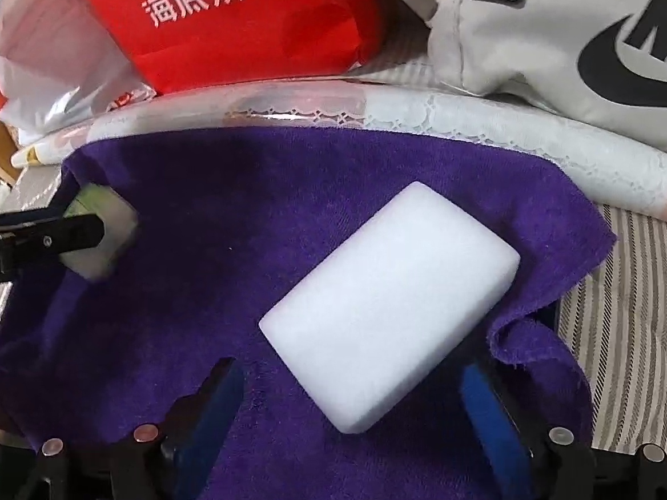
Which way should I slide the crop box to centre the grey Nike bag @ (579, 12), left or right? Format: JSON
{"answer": "right"}
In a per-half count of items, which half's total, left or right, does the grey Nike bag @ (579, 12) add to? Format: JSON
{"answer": "right"}
